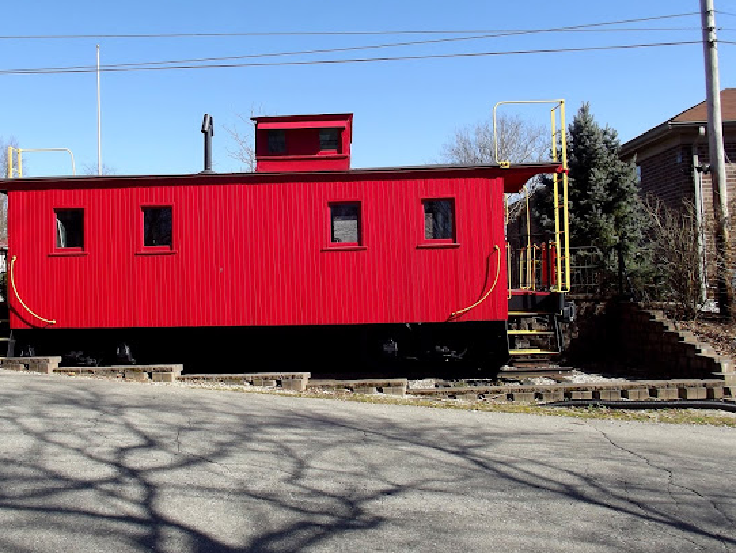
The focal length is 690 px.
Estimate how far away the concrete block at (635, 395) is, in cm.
978.9
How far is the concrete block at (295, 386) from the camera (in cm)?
1008.6
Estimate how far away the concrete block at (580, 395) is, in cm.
981.2
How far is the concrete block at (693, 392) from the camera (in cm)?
984.4
